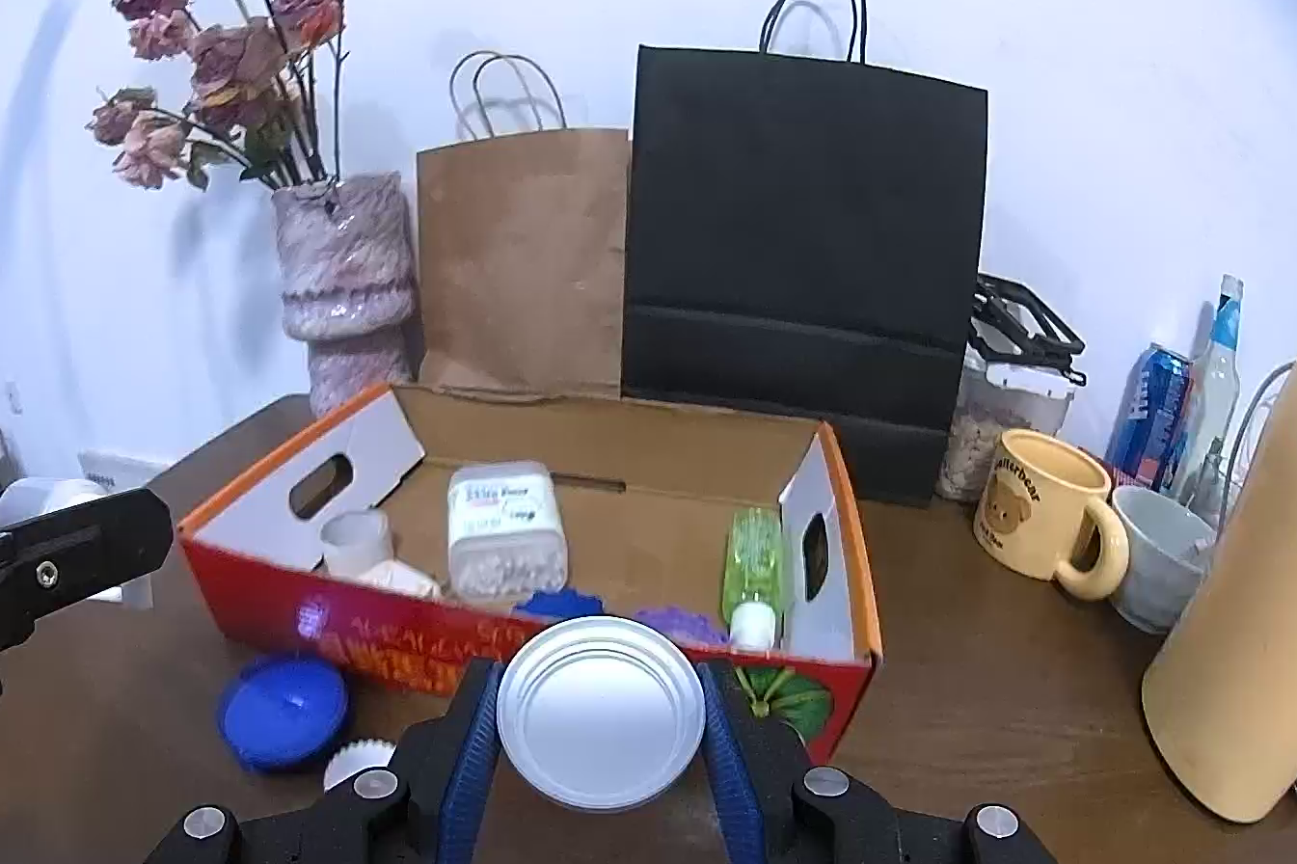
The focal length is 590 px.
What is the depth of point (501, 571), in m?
0.305
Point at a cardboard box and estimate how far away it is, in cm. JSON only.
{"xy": [655, 481], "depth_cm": 41.7}
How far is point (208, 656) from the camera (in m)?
0.267
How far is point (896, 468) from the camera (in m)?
0.404
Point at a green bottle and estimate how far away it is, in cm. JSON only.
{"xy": [756, 551], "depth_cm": 30.7}
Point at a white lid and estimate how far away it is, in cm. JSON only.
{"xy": [601, 703], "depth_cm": 10.9}
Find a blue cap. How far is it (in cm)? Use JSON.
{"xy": [284, 707], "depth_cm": 22.9}
